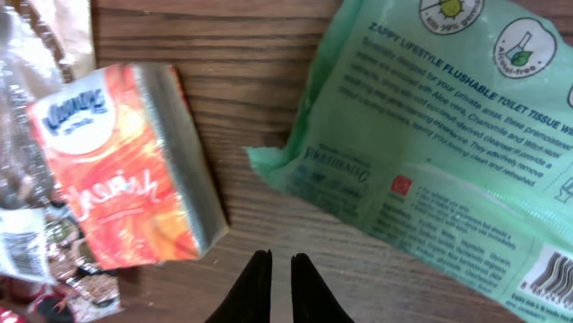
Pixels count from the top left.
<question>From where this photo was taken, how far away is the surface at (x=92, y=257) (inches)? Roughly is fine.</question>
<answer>I'd say 5 inches.</answer>
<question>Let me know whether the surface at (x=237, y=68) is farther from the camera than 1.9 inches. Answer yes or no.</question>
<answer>yes</answer>
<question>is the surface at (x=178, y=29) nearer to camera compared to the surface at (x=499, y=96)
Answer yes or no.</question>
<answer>no</answer>
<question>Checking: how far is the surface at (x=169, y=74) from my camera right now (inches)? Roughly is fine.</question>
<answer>About 4 inches.</answer>
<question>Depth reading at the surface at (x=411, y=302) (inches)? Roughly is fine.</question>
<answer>Somewhere near 5 inches.</answer>
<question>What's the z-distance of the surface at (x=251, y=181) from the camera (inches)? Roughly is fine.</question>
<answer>It's roughly 5 inches from the lens.</answer>
